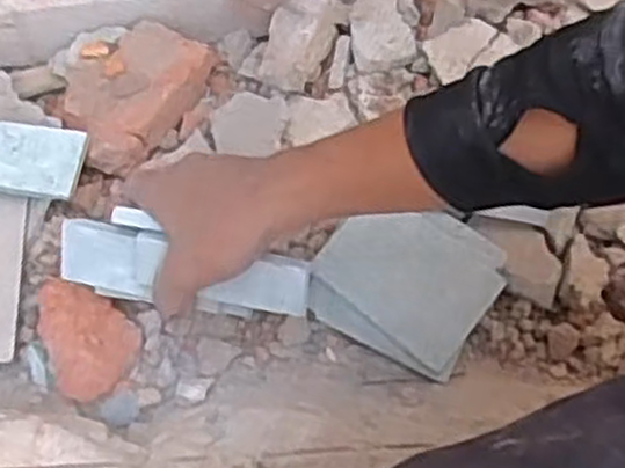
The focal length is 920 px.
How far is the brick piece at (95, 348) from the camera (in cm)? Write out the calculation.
Endpoints: (82, 286), (82, 403)
Actual span ≈ 7.3 cm
Span in pixels = 403 - 286 = 117 px
Depth = focal length · actual span / span in pixels = 920 · 7.3 / 117 = 57.4 cm
